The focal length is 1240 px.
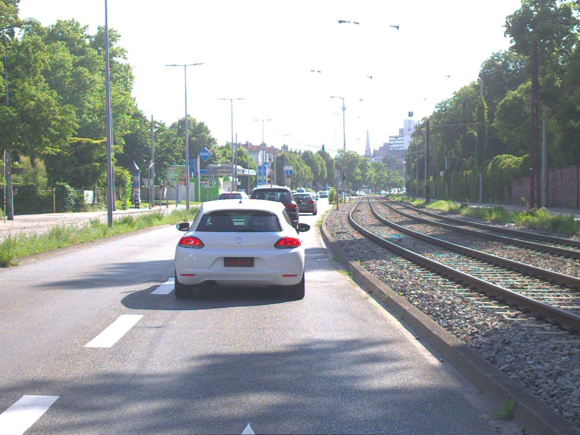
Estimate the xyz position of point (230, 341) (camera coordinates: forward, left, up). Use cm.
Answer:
(1185, 57, -117)

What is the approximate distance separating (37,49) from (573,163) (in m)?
34.3

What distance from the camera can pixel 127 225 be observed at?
1588 inches

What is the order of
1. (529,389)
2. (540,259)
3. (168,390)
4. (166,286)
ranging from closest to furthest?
1. (529,389)
2. (168,390)
3. (166,286)
4. (540,259)

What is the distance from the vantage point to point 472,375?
968 centimetres

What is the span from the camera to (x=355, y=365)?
10.4 m

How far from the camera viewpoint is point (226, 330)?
12.7 m

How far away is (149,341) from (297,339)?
1.42 meters

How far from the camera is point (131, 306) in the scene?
591 inches

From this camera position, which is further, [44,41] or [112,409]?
[44,41]

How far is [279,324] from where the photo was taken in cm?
1321

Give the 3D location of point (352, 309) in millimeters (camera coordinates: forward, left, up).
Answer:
(15092, -764, -1103)

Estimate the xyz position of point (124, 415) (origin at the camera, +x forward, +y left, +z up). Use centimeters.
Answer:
(809, 108, -128)

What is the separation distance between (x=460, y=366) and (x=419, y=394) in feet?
4.90

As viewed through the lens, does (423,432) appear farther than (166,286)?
No

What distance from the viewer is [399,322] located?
44.1ft

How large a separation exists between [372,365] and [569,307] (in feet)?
14.2

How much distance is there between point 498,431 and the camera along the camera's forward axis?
7501 millimetres

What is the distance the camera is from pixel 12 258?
23.7m

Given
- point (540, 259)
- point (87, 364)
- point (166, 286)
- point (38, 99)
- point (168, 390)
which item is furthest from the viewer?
point (38, 99)

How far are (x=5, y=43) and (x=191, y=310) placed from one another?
61.1m

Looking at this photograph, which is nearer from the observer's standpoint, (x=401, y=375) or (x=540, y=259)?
(x=401, y=375)

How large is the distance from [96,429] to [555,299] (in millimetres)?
8702
